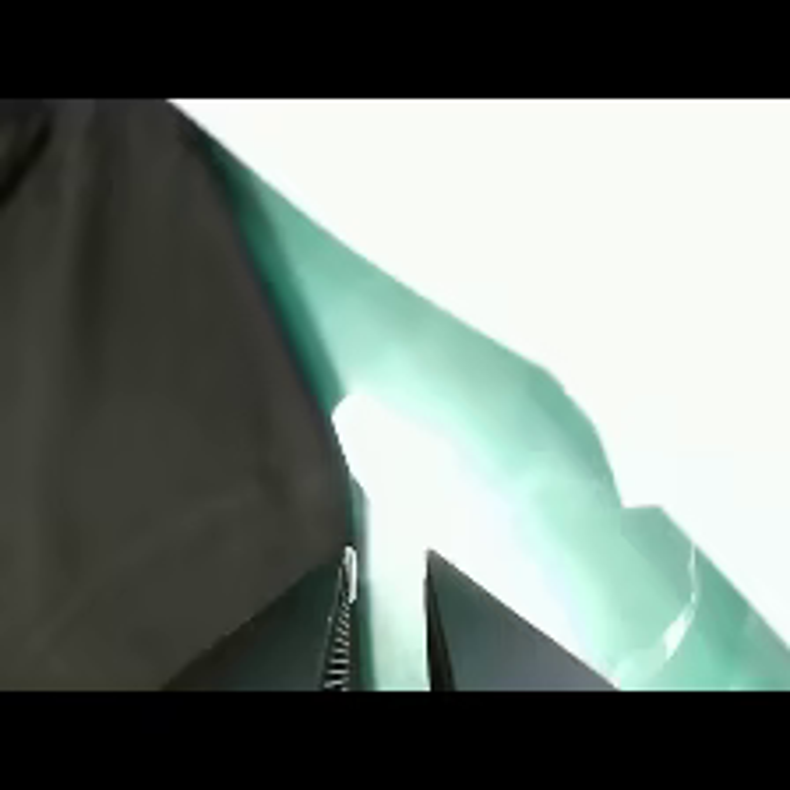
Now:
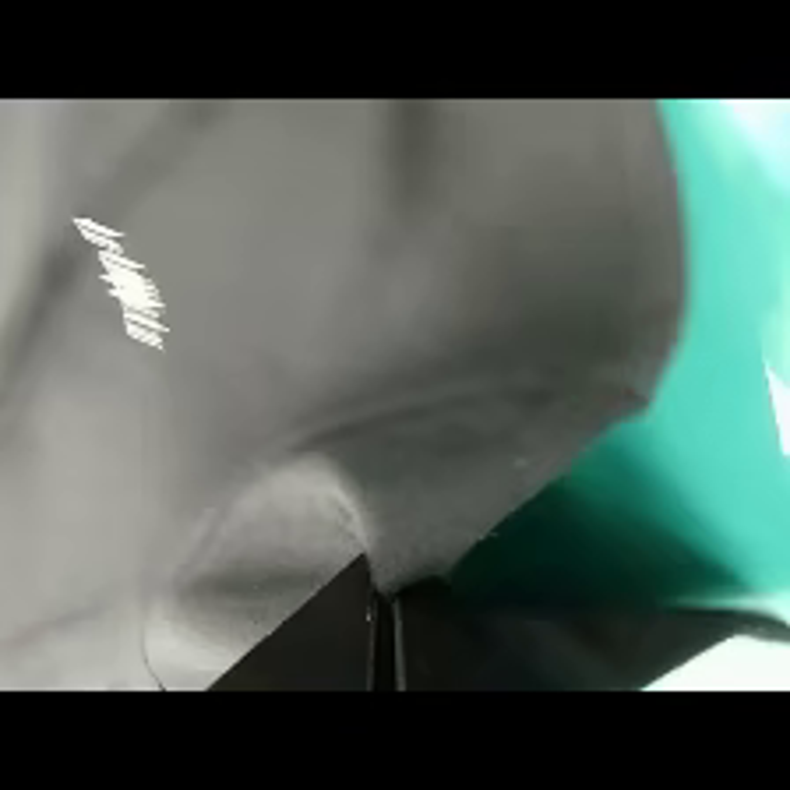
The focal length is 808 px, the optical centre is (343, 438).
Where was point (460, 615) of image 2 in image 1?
on the gripper
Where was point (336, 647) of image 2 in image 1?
on the gripper
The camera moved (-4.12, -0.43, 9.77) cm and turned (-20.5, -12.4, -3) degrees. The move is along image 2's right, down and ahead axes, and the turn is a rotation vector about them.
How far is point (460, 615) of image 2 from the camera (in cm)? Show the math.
Match in image 1: it moves with the camera, so can't triangulate
Estimated depth ≈ 13.0 cm
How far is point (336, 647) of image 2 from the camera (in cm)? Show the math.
Match in image 1: it moves with the camera, so can't triangulate
Estimated depth ≈ 11.9 cm
